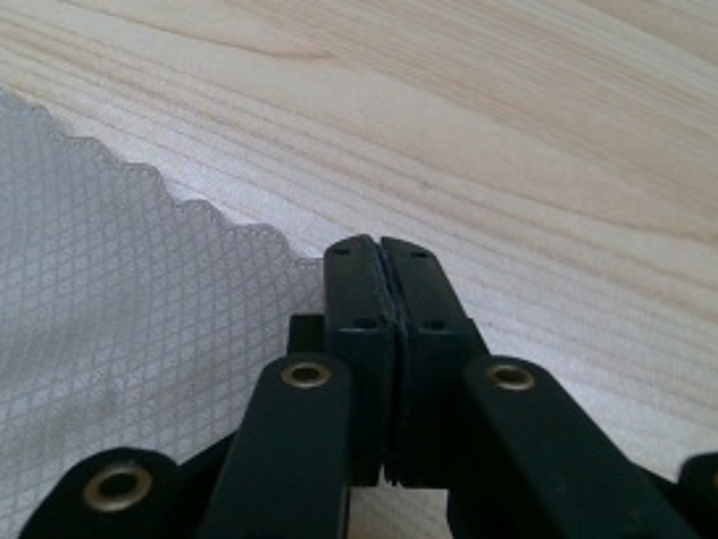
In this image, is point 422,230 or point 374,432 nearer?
point 374,432

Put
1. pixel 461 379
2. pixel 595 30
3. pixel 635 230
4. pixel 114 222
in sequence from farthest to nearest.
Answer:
1. pixel 595 30
2. pixel 635 230
3. pixel 114 222
4. pixel 461 379

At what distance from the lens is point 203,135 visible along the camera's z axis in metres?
0.131

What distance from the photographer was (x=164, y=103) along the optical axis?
0.133 m

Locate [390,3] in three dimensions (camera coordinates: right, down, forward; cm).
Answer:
(0.8, -7.3, 15.6)

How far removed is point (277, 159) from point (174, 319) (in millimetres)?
52

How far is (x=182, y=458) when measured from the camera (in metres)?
0.086

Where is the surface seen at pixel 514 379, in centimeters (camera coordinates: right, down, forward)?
(1.9, 1.4, 7.3)

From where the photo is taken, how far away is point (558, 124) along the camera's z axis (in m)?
0.149

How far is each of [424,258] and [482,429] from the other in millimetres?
36

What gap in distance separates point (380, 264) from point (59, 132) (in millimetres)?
82

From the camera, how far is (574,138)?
0.148 meters

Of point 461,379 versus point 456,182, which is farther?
point 456,182

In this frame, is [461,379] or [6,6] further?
[6,6]

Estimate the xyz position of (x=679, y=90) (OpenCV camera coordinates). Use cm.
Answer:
(8.8, -4.9, 16.0)

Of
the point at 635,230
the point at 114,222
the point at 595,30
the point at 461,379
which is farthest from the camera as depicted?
the point at 595,30

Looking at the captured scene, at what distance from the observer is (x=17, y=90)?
0.128 m

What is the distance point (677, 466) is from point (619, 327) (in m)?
0.030

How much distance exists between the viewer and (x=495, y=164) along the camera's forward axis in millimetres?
141

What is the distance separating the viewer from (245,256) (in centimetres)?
10.1

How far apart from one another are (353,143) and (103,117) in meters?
0.058

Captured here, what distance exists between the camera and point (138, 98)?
13.2 centimetres

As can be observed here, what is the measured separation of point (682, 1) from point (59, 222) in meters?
0.184
